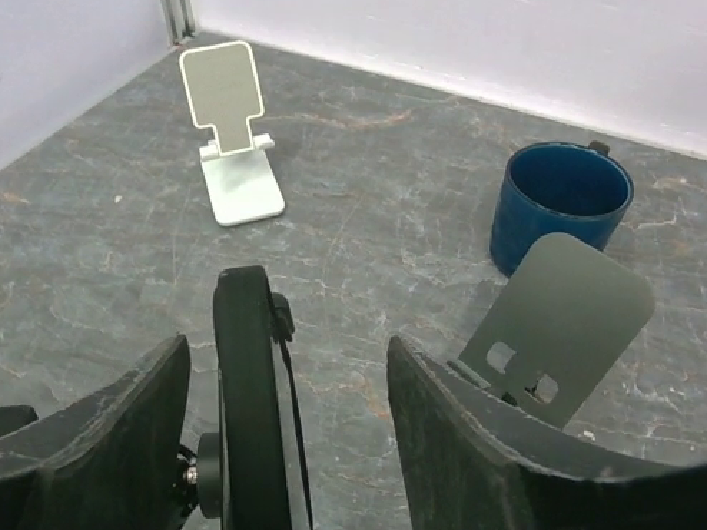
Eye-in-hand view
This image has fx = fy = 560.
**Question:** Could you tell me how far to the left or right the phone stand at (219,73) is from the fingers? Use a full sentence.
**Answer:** The left/right displacement of the phone stand at (219,73) relative to the tool tip is 6.2 cm left.

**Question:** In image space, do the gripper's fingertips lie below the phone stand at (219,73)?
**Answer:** Yes.

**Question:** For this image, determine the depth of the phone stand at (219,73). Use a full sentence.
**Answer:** The camera sees the phone stand at (219,73) at a depth of 49.5 cm.

